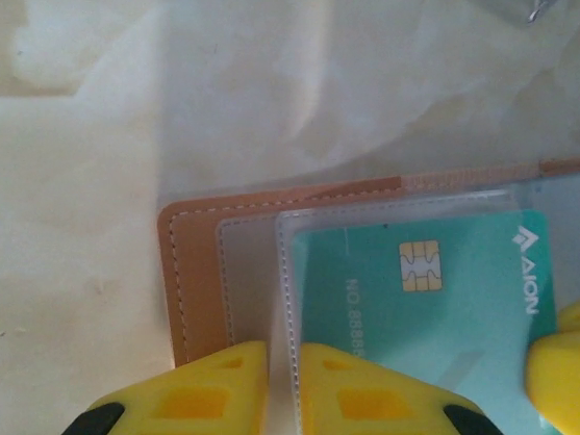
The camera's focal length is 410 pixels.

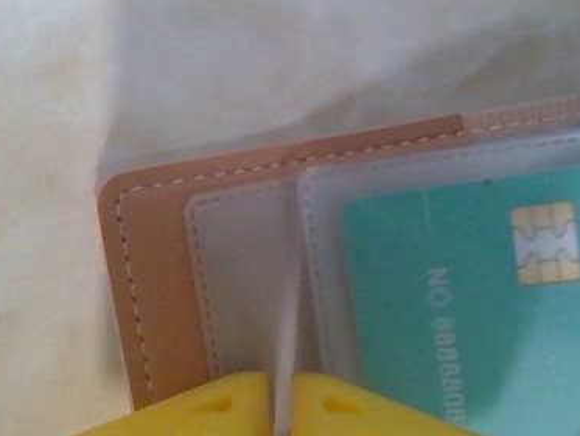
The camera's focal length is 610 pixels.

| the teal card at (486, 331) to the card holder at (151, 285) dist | 5 centimeters |
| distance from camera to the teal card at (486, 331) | 9 centimeters |
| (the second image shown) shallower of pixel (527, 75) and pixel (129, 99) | pixel (129, 99) |
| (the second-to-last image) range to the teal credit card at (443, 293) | 9 centimeters |
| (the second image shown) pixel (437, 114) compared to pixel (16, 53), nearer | pixel (16, 53) |
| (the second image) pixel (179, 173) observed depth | 9 centimeters |
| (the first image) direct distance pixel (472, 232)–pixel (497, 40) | 7 centimeters |
